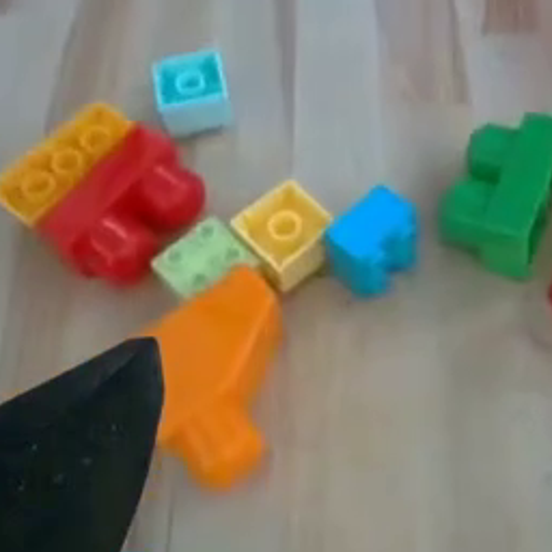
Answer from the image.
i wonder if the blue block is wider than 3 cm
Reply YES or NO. YES
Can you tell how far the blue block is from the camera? Depth: 26.5 cm.
